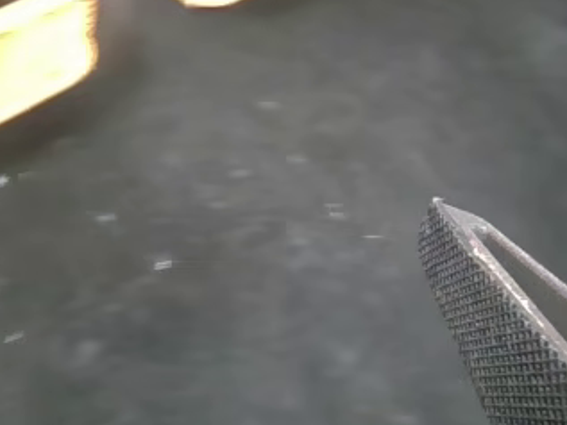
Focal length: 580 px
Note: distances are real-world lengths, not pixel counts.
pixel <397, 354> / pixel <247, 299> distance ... 3.1 inches.
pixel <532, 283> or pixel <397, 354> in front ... Pixel <532, 283>.
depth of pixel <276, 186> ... 12.6 inches.
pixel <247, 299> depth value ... 11.1 inches.
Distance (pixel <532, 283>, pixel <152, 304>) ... 7.6 inches.
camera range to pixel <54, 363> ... 9.2 inches.
